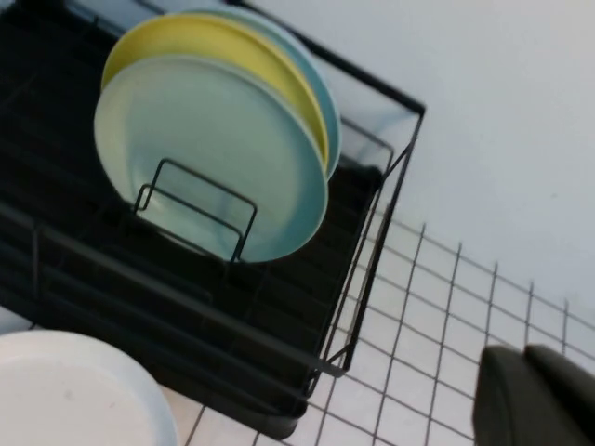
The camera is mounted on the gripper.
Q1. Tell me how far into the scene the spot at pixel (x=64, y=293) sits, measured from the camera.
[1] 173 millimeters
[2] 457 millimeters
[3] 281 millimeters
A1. 2

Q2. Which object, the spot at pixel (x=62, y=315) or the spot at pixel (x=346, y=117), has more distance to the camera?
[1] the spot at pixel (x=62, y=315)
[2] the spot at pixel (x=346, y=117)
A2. 2

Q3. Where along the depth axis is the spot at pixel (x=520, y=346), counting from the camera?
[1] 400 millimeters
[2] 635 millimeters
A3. 2

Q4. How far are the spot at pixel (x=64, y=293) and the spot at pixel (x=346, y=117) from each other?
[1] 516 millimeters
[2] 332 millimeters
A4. 2

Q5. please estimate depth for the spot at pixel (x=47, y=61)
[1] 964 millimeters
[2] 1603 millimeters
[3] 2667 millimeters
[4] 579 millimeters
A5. 4

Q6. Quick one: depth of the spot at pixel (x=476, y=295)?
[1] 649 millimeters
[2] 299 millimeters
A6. 1

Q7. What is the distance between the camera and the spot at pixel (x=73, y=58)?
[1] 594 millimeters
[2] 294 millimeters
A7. 1

